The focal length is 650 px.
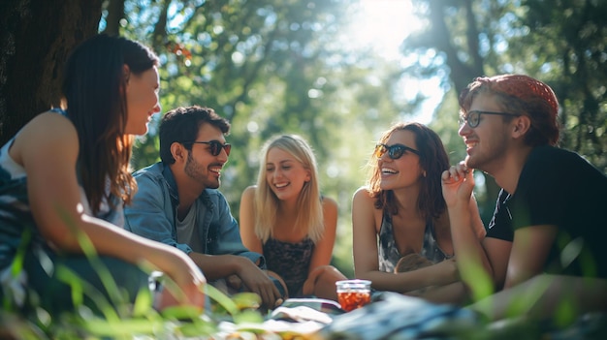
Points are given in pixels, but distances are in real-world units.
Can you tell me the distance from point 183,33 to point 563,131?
5336 millimetres

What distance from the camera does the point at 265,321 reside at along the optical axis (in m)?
3.32

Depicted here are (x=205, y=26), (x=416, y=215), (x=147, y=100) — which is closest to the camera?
(x=147, y=100)

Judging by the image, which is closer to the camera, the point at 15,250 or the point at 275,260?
the point at 15,250

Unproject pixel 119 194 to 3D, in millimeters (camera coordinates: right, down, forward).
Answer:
(-892, 118, 3143)

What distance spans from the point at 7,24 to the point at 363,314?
3012mm

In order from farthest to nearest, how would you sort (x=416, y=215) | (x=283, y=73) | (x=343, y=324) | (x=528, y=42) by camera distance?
(x=283, y=73)
(x=528, y=42)
(x=416, y=215)
(x=343, y=324)

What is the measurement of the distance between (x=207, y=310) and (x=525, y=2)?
843 centimetres

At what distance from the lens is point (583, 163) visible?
353cm

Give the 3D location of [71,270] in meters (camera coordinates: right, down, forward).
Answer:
(-0.93, 0.40, 2.59)

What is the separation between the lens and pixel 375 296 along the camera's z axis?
151 inches

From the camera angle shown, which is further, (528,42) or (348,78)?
(348,78)

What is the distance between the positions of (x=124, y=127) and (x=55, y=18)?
5.15 feet

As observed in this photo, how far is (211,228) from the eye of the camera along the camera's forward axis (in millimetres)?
5312

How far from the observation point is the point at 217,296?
2.49m

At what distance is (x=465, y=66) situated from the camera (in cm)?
1155

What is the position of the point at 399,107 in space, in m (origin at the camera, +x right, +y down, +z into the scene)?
(2.63, -1.73, 17.83)

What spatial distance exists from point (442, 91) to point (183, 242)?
960 cm

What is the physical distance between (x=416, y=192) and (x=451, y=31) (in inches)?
429

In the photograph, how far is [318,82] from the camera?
76.3 feet

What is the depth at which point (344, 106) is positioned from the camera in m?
28.5

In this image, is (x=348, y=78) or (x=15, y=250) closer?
(x=15, y=250)

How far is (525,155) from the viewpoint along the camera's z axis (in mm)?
4035
